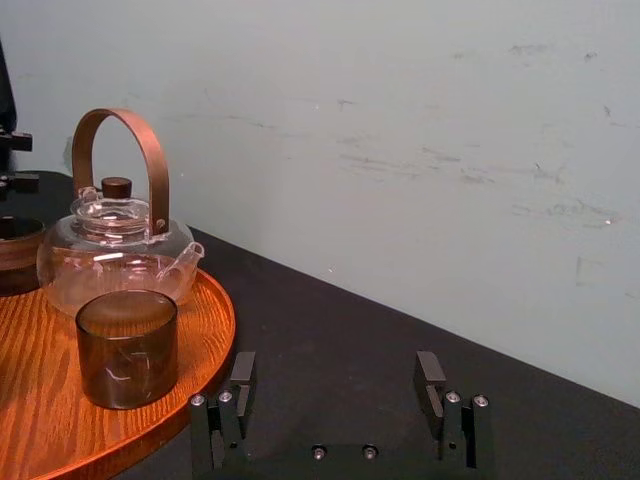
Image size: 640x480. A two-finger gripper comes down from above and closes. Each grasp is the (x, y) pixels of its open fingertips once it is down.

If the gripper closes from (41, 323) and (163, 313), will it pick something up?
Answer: No

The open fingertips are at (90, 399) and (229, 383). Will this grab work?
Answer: No

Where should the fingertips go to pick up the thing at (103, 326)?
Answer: [[59, 356], [192, 339]]

